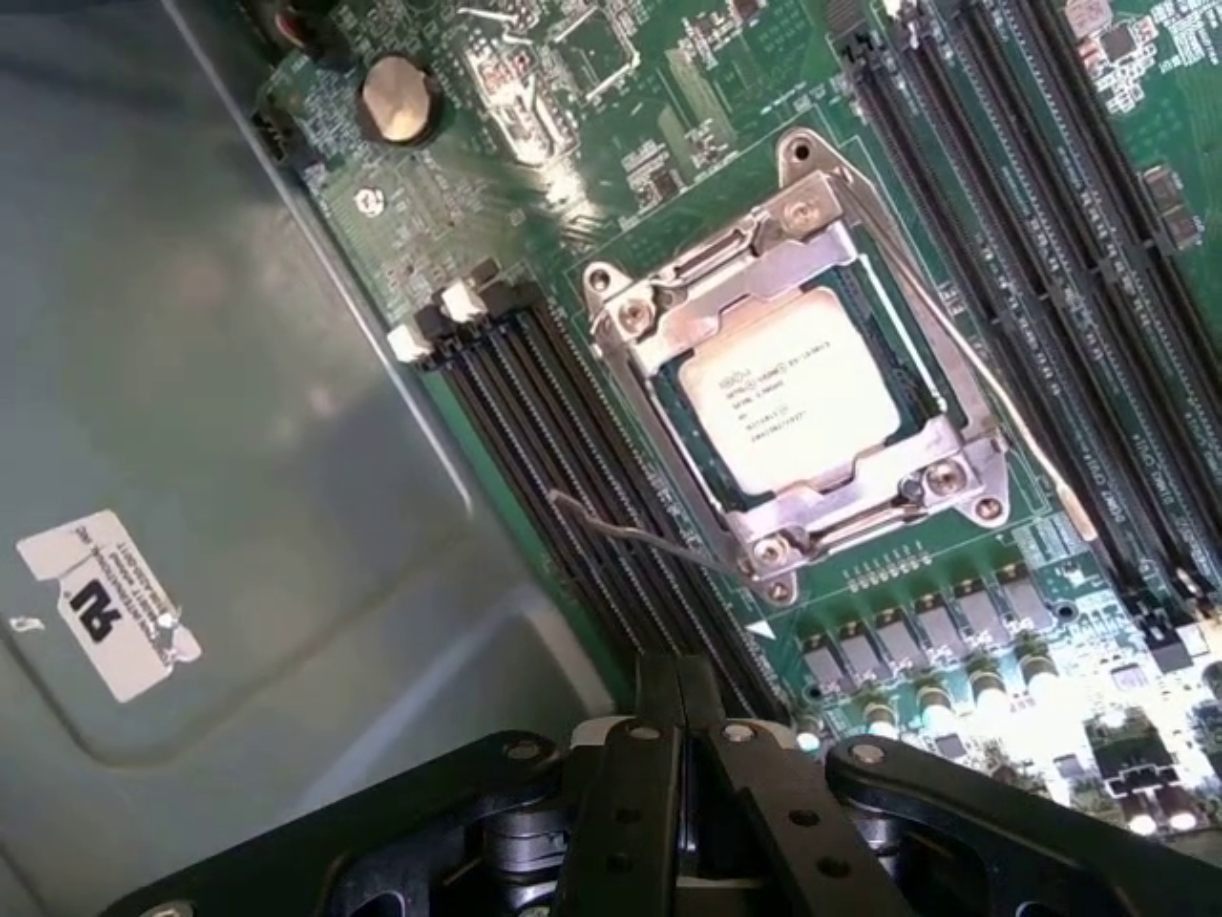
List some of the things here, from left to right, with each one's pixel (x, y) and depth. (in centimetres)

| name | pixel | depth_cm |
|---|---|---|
| black RAM slot | [589, 585] | 21.6 |
| black RAM slot | [974, 39] | 14.8 |
| black RAM slot | [978, 291] | 16.2 |
| green motherboard | [1051, 170] | 15.1 |
| black RAM slot | [1051, 46] | 14.5 |

